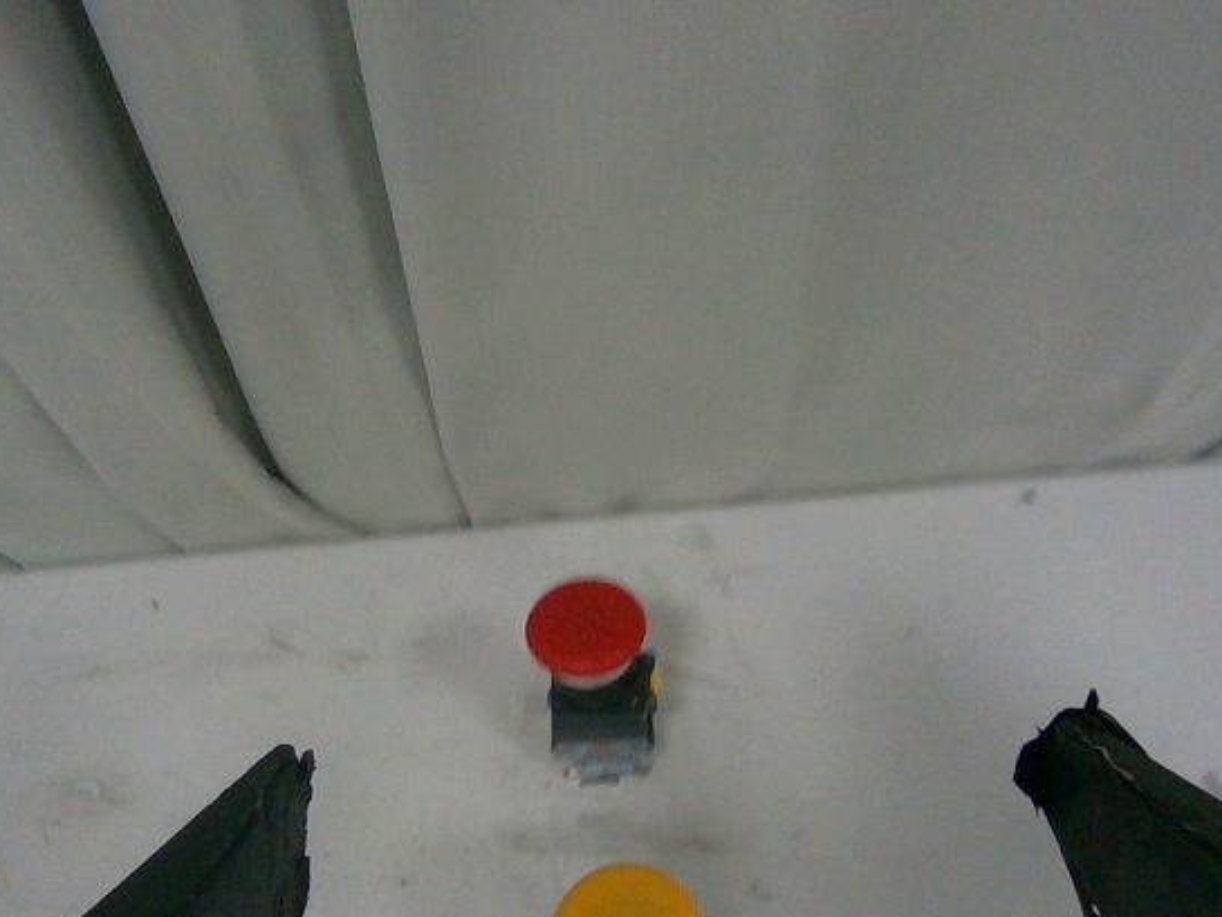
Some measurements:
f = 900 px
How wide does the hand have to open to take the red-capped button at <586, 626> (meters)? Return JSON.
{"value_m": 0.037}

